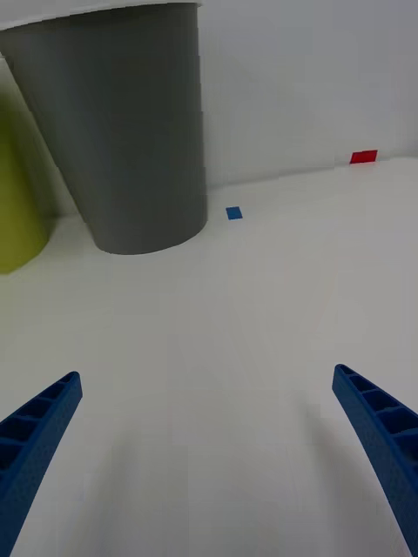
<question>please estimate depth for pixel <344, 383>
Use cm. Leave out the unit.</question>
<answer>13.9</answer>
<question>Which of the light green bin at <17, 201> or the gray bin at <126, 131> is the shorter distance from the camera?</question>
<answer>gray bin</answer>
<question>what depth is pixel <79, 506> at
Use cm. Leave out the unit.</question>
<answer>18.4</answer>
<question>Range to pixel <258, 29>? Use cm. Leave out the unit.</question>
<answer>44.0</answer>
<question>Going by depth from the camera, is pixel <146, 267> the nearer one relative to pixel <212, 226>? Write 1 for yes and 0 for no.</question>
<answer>1</answer>
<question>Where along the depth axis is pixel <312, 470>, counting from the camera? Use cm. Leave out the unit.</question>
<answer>18.3</answer>
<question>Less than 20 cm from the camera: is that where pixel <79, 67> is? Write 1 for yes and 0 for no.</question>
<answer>0</answer>
